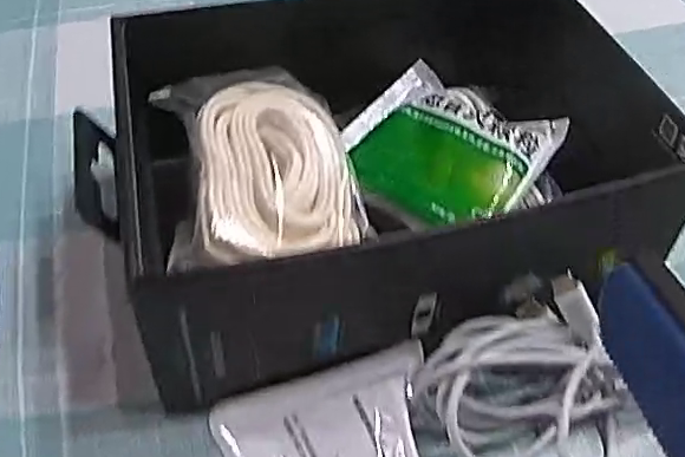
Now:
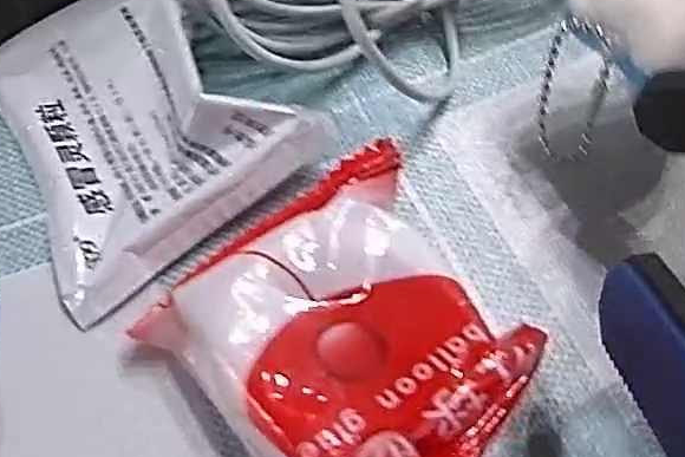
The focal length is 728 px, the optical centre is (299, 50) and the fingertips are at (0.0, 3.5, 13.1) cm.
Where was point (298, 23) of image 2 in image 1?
[499, 421]
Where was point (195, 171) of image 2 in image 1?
out of view
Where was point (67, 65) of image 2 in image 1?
[298, 436]
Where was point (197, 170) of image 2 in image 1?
out of view
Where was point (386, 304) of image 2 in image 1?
out of view
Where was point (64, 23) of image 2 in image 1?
[295, 395]
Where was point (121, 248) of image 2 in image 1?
out of view
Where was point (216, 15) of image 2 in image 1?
[442, 422]
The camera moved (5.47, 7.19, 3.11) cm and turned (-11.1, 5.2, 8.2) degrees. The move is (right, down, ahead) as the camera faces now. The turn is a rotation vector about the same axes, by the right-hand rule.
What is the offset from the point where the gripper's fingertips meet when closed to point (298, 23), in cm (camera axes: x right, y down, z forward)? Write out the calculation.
Match in image 1: (499, 421)
Lens distortion: too large to triangulate
Depth ≈ 19.5 cm
Right of the camera = (x − centre x) × depth ÷ focal length = (298 − 299) × 19.5 ÷ 728 = 0.0 cm
Down from the camera = (y − centre y) × depth ÷ focal length = (23 − 50) × 19.5 ÷ 728 = -0.7 cm
Offset = (right, down, depth) − fingertips = (0.0, -0.7, 19.5) − (0.0, 3.5, 13.1) = (0.0, -4.2, 6.4) cm
Between the fingers? no
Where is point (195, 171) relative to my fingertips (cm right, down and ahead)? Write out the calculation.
Match in image 1: out of view, so can't triangulate
Depth ≈ 16.3 cm
Right of the camera = (x − centre x) × depth ÷ focal length = (195 − 299) × 16.3 ÷ 728 = -2.3 cm
Down from the camera = (y − centre y) × depth ÷ focal length = (171 − 50) × 16.3 ÷ 728 = 2.7 cm
Offset = (right, down, depth) − fingertips = (-2.3, 2.7, 16.3) − (0.0, 3.5, 13.1) = (-2.3, -0.8, 3.2) cm
Between the fingers? no
